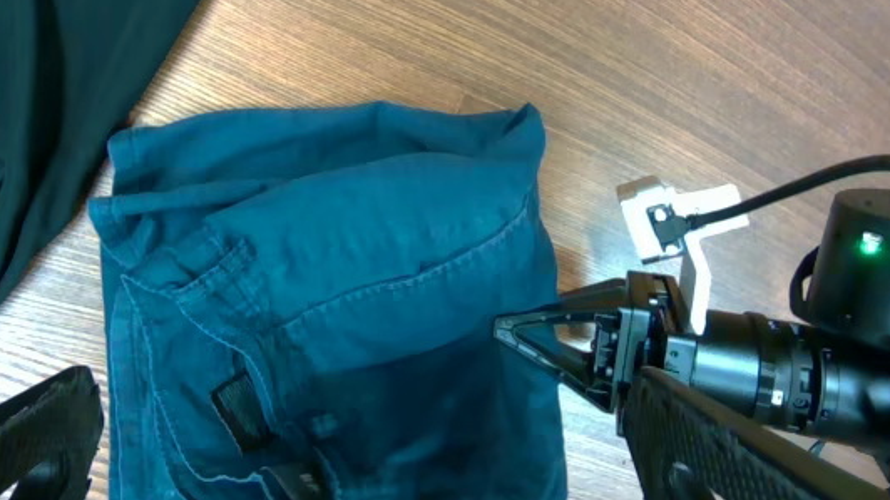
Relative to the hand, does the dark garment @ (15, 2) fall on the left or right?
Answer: left
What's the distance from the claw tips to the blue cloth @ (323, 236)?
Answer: approx. 0.206 m
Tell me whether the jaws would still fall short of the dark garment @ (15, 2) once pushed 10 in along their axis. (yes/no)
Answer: no
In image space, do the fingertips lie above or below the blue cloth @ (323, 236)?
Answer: below
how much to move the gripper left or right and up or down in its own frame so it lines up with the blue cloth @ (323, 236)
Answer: 0.024 m to the left / 0.077 m down
